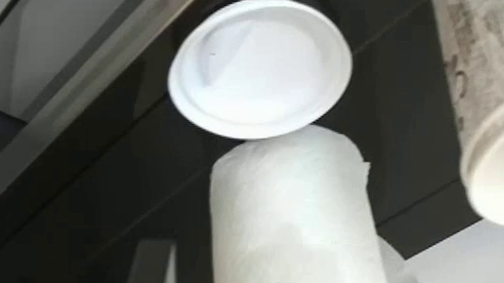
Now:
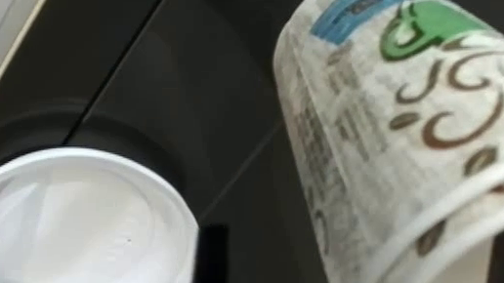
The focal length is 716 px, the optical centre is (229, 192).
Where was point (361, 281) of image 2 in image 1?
[489, 115]
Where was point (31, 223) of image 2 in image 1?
[237, 45]
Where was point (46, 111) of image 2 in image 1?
out of view
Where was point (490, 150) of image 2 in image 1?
out of view
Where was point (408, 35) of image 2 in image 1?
out of view
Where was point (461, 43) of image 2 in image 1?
out of view
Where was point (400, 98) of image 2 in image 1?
out of view
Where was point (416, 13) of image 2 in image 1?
out of view
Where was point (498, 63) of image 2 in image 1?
out of view
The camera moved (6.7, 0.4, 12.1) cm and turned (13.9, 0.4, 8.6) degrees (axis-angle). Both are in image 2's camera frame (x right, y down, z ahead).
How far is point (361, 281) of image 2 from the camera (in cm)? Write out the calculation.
In image 1: (489, 115)
Lens distortion: small
With the camera's turn undone = (489, 115) rotated by (-13.9, -0.4, -8.6) degrees = (481, 251)
Parallax in x = 481 − 361 = 120 px
Pixels from centre = 481 − 229 = 252 px
Depth = (focal length × move right − pixels from centre × move ahead) ÷ parallax = (716 × 6.7 − 252 × 12.1) ÷ 120 = (4797.2 − 3049.2) ÷ 120 = 1748 ÷ 120 = 14.6 cm
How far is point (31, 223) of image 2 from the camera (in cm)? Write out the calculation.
In image 1: (237, 45)
Lens distortion: small
With the camera's turn undone = (237, 45) rotated by (-13.9, -0.4, -8.6) degrees = (223, 221)
Parallax in x = 223 − 31 = 192 px
Pixels from centre = 223 − 229 = -6 px
Depth = (focal length × move right − pixels from centre × move ahead) ÷ parallax = (716 × 6.7 − (-6) × 12.1) ÷ 192 = (4797.2 − (-72.6)) ÷ 192 = 4869.8 ÷ 192 = 25.4 cm
